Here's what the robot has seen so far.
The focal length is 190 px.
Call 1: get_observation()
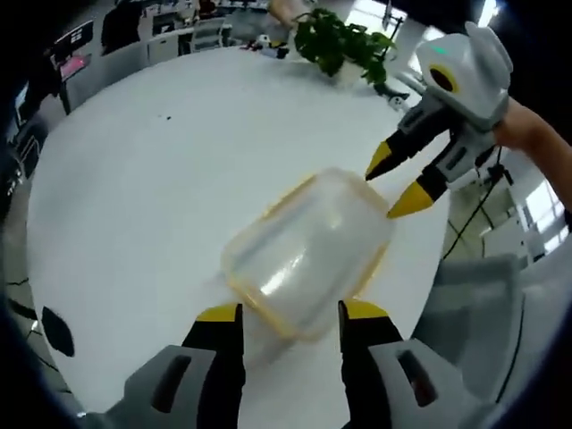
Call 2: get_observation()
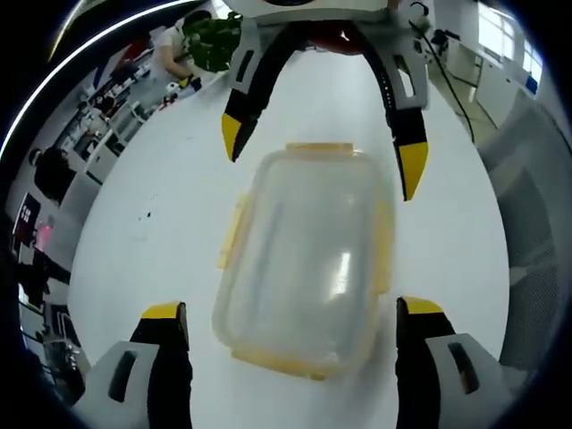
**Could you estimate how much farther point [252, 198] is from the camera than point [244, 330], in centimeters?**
Looks like 7.1 centimeters.

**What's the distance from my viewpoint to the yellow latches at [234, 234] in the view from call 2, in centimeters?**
Close to 21.8 centimeters.

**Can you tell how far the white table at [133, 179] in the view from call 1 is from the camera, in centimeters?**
22.0 centimeters.

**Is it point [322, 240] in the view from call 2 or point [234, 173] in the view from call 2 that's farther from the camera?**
Point [234, 173] in the view from call 2 is the more distant one.

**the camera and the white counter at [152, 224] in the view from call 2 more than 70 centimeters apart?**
No

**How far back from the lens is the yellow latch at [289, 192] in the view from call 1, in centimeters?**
About 27.0 centimeters from the camera.

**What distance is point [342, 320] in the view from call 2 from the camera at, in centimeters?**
15.4 centimeters, roughly.

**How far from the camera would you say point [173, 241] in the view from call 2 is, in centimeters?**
Approximately 24.5 centimeters.

